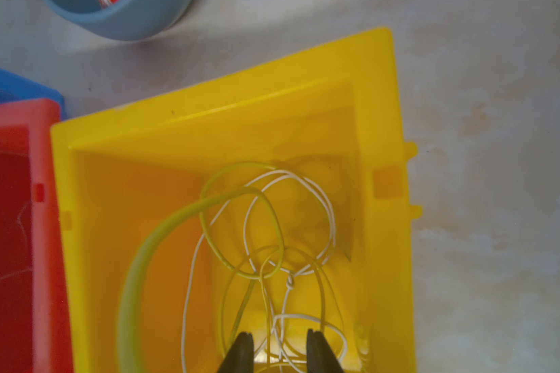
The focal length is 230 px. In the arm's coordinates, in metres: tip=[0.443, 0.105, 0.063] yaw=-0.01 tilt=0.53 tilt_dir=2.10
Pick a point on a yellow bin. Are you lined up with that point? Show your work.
Yellow bin: at (206, 109)
Going straight down, the gripper lands at: (303, 294)
Offset right in the image ≈ -0.017 m
Offset up in the image ≈ 0.080 m
Image right, in the arm's axes = (cos(yaw), sin(yaw)) = (cos(-0.01), sin(-0.01)) = (1.000, -0.010)
Image up, in the arm's axes = (-sin(yaw), cos(yaw)) = (0.010, 1.000)
Move = offset right · image right + offset up · image up = -0.017 · (1.000, -0.010) + 0.080 · (0.010, 1.000) = (-0.016, 0.080) m
Target = tip + move = (0.443, 0.105) + (-0.016, 0.080) = (0.427, 0.185) m
Length of the move = √((-0.016)² + 0.080²) = 0.082 m
Lined up (within 0.02 m)? 0.082 ≥ 0.02, so no
